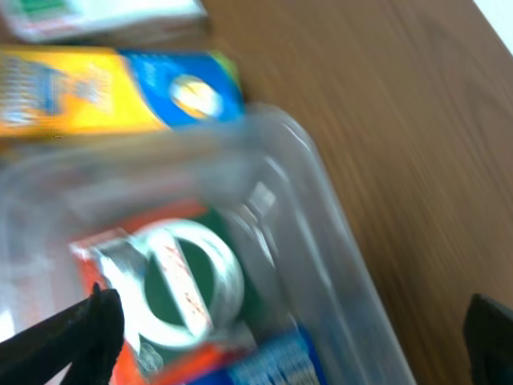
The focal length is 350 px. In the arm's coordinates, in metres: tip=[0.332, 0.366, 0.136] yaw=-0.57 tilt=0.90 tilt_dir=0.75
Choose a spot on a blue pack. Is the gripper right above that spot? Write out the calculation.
Blue pack: pixel (276, 368)
Spot straight below the gripper: (234, 336)
Gap right in the picture ≈ 0.023 m
Gap up in the picture ≈ -0.016 m
Picture right, in the arm's axes = (cos(yaw), sin(yaw)) = (cos(-0.57), sin(-0.57)) = (0.842, -0.540)
Picture up, in the arm's axes = (-sin(yaw), cos(yaw)) = (0.540, 0.842)
Move = gap right × picture right + gap up × picture up = 0.023 × (0.842, -0.540) + (-0.016) × (0.540, 0.842) = (0.011, -0.026) m
Goal = tip + move = (0.332, 0.366) + (0.011, -0.026) = (0.343, 0.340) m
Distance to move = √(0.011² + (-0.026)²) = 0.028 m
Lined up (within 0.02 m)? 0.028 ≥ 0.02, so no
